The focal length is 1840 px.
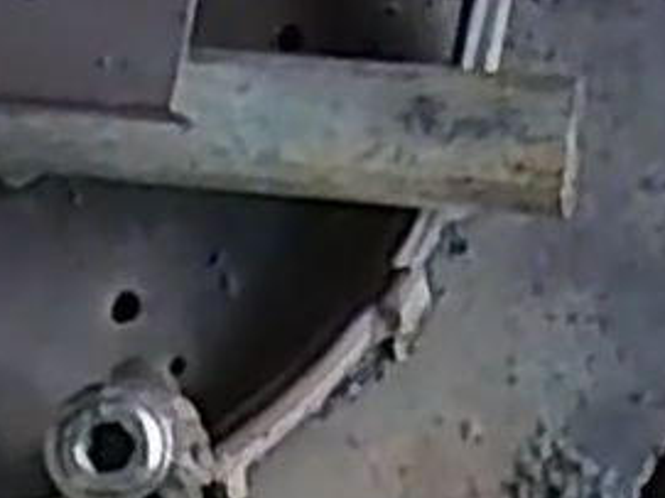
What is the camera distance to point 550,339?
1.417ft

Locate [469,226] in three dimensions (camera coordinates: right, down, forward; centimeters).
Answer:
(3.3, -0.5, 44.3)

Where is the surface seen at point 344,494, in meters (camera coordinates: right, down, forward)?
(0.003, 0.056, 0.429)

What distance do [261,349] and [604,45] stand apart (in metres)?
0.112

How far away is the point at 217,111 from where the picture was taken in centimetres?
41.5

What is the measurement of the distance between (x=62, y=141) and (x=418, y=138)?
3.25 inches

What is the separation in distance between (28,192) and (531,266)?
0.128 m

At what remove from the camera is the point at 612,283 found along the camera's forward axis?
433 millimetres

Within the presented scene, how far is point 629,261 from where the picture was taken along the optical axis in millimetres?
434

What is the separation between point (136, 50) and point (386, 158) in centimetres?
6.6

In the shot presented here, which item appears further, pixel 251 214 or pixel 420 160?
pixel 251 214

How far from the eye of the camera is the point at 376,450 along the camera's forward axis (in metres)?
0.431

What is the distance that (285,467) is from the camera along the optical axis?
0.434 metres

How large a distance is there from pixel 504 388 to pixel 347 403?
37 mm

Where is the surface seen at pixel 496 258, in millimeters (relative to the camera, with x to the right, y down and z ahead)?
(39, 2, 440)

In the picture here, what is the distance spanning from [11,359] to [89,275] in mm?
27

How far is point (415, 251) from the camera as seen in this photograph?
0.430m

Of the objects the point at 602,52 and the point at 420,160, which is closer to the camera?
the point at 420,160

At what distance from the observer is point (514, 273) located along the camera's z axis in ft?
1.437

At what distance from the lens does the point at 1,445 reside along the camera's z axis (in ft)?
1.472
